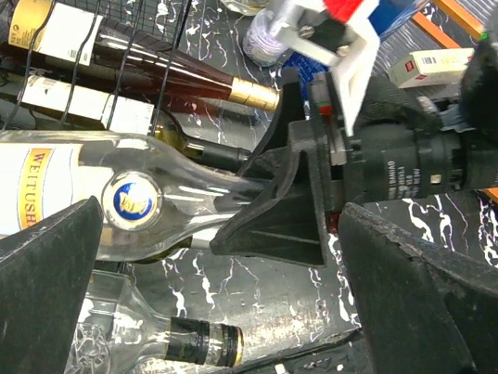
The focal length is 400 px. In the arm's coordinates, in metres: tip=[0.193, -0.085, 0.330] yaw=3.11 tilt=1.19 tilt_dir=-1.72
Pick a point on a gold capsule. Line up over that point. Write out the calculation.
Gold capsule: pixel (254, 95)
Spot straight below the gripper: (173, 230)
Gap right in the picture ≈ 0.116 m
Gap up in the picture ≈ 0.178 m
Picture right, in the arm's axes = (cos(yaw), sin(yaw)) = (cos(3.11), sin(3.11)) = (-1.000, 0.032)
Picture up, in the arm's axes = (-sin(yaw), cos(yaw)) = (-0.032, -1.000)
Move = gap right × picture right + gap up × picture up = 0.116 × (-1.000, 0.032) + 0.178 × (-0.032, -1.000) = (-0.122, -0.174) m
Goal = tip + move = (0.193, -0.085) + (-0.122, -0.174) = (0.071, -0.259) m
Distance to move = √((-0.122)² + (-0.174)²) = 0.213 m
Lined up before moving (within 0.02 m)? 0.213 ≥ 0.02, so no
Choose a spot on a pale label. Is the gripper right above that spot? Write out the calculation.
Pale label: pixel (89, 105)
Spot straight below the gripper: (173, 230)
Gap right in the picture ≈ -0.064 m
Gap up in the picture ≈ 0.131 m
Picture right, in the arm's axes = (cos(yaw), sin(yaw)) = (cos(3.11), sin(3.11)) = (-1.000, 0.032)
Picture up, in the arm's axes = (-sin(yaw), cos(yaw)) = (-0.032, -1.000)
Move = gap right × picture right + gap up × picture up = -0.064 × (-1.000, 0.032) + 0.131 × (-0.032, -1.000) = (0.060, -0.133) m
Goal = tip + move = (0.193, -0.085) + (0.060, -0.133) = (0.253, -0.218) m
Distance to move = √(0.060² + (-0.133)²) = 0.146 m
Lined up (within 0.02 m)? 0.146 ≥ 0.02, so no
